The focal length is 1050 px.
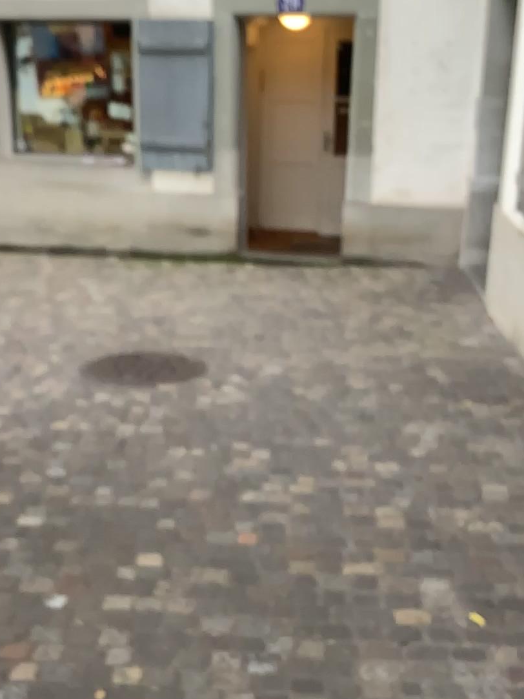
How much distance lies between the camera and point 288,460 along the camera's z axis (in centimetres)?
447

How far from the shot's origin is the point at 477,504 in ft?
13.0

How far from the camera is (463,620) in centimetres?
306

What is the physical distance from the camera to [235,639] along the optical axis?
2.98 meters

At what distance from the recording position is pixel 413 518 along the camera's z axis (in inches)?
151

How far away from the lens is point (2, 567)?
3.45 m

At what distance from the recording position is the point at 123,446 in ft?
15.3

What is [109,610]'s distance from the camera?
316cm
